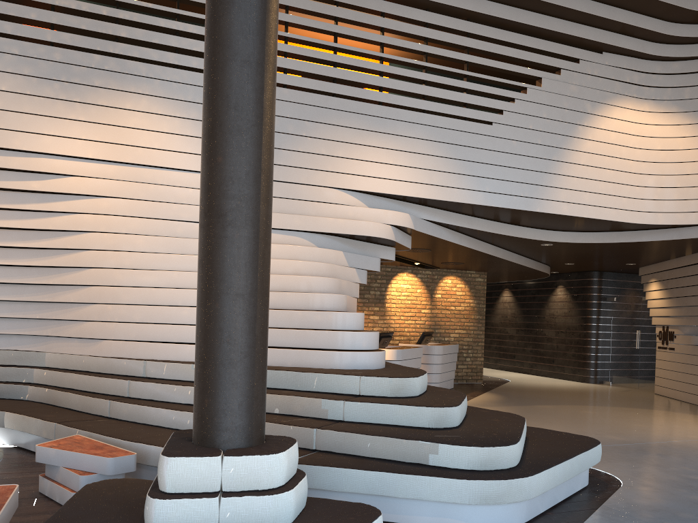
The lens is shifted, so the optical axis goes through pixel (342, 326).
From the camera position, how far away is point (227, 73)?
9.72ft

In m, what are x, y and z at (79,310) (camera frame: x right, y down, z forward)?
(-2.69, -0.17, 6.15)

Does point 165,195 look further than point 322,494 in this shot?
Yes

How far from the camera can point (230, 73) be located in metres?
2.96

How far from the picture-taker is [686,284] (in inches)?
435

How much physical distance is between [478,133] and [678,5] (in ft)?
10.4

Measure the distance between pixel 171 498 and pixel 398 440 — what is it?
1886 mm

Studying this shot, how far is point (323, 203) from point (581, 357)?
998 cm

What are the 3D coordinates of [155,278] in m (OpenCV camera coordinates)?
(-1.89, -0.49, 6.07)

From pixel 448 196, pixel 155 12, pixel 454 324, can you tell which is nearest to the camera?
pixel 155 12

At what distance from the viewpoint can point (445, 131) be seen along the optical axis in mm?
7470

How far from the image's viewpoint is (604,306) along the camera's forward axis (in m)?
14.4

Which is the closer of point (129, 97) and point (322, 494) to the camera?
point (322, 494)

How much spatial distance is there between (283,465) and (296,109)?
4924 mm

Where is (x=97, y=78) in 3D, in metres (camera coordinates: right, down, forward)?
(-2.44, -2.47, 5.98)

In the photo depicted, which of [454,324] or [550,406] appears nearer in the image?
[550,406]

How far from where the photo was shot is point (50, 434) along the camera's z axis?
210 inches

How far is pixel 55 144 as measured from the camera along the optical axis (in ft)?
19.2

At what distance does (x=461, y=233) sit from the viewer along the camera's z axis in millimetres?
9014

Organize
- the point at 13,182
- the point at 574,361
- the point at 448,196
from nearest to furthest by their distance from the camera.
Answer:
the point at 13,182 → the point at 448,196 → the point at 574,361

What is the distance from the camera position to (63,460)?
429 centimetres

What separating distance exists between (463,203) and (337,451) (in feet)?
14.4

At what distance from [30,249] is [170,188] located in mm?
1536
